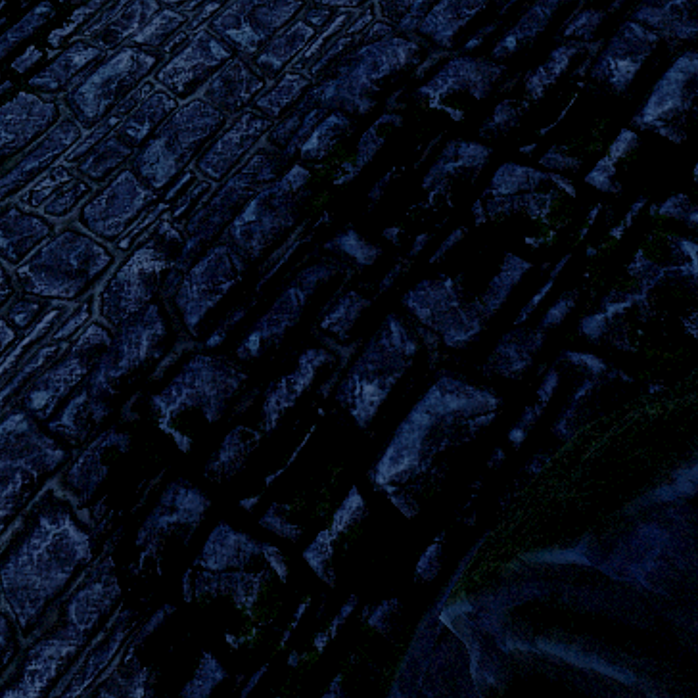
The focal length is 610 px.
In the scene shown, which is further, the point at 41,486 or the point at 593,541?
the point at 41,486

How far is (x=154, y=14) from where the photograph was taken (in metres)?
5.05

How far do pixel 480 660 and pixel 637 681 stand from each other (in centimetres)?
76

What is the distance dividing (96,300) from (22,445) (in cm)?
109

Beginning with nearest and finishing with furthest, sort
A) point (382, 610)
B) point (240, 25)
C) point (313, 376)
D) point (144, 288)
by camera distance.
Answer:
point (382, 610) < point (313, 376) < point (144, 288) < point (240, 25)

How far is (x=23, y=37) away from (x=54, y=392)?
3.32 meters

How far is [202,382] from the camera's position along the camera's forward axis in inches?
152

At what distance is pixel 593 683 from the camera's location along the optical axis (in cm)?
194

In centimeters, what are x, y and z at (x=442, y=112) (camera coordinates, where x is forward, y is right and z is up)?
(433, 66, 171)

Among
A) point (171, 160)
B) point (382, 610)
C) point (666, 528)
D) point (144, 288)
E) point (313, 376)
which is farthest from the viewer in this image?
point (171, 160)

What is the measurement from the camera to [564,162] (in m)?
4.11

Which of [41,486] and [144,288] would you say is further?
[144,288]

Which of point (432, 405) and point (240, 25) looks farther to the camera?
point (240, 25)

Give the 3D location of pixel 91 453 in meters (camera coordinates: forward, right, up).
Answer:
(3.95, -1.69, -0.67)

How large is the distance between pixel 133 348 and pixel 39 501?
111cm

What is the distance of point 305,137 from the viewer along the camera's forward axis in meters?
4.55

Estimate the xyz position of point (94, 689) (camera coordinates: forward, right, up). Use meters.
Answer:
(3.60, -1.45, -1.90)

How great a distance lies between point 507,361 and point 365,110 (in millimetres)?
2128

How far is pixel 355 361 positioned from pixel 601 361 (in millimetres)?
1375

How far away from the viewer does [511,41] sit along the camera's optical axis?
4464 millimetres

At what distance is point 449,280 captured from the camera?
155 inches

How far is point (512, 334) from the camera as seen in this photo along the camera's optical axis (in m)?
3.82

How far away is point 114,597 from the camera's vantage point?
3.73 metres
